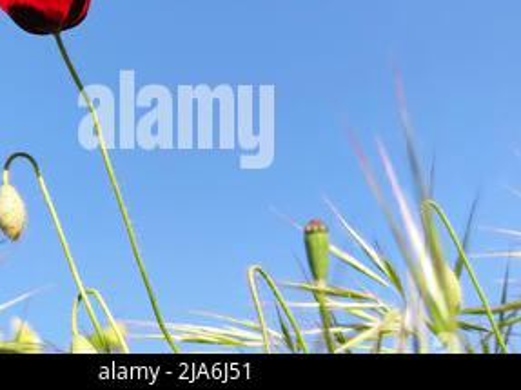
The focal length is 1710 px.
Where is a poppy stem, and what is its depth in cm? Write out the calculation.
Location: (117, 189)
Opposite edges: (58, 33), (171, 349)
Span in pixels = sqrt((171 - 58)^2 + (349 - 33)^2) = 336 px
True span: about 12.1 cm
Depth = focal length * true span / span in pixels = 1710 * 12.1 / 336 = 61.6 cm
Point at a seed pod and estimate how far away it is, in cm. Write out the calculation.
Location: (316, 249)
Opposite edges: (314, 220), (320, 282)
Span in pixels = sqrt((320 - 314)^2 + (282 - 220)^2) = 62 px
True span: about 2.1 cm
Depth = focal length * true span / span in pixels = 1710 * 2.1 / 62 = 57.9 cm
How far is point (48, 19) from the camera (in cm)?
66.3
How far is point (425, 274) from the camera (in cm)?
46.5
